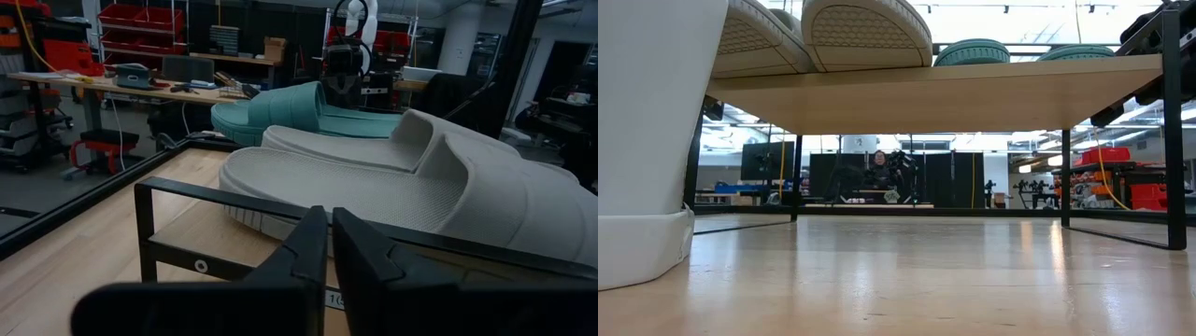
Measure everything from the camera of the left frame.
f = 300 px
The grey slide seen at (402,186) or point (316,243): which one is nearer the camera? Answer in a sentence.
Of the grey slide seen at (402,186) and point (316,243), nearest the camera position is point (316,243).
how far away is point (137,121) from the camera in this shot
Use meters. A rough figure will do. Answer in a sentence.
The distance from the camera to point (137,121) is 3.2m.
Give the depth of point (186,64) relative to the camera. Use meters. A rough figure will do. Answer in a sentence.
The camera's distance to point (186,64) comes out to 2.8m.
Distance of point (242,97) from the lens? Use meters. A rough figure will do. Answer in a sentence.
Relative to the camera, point (242,97) sits at a depth of 2.1m.
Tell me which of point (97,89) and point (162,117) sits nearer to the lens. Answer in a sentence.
Measured from the camera, the closer of point (97,89) and point (162,117) is point (97,89).
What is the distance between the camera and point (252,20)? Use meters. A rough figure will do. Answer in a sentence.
From where the picture was taken, point (252,20) is about 4.7m away.
